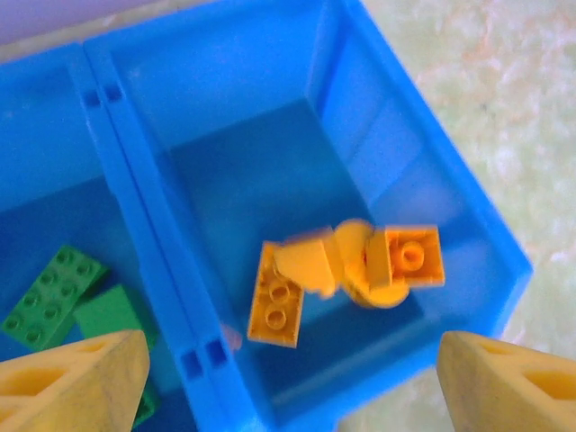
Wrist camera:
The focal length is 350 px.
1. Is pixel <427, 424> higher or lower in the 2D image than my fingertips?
lower
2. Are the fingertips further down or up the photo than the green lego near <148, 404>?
up
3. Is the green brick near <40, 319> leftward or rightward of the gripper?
left
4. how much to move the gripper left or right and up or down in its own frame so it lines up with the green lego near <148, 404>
9.0 cm to the left, 13.9 cm down
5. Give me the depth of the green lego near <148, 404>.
~22.0 cm
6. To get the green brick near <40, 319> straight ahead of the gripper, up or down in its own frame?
down
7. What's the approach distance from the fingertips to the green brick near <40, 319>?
~9.2 cm
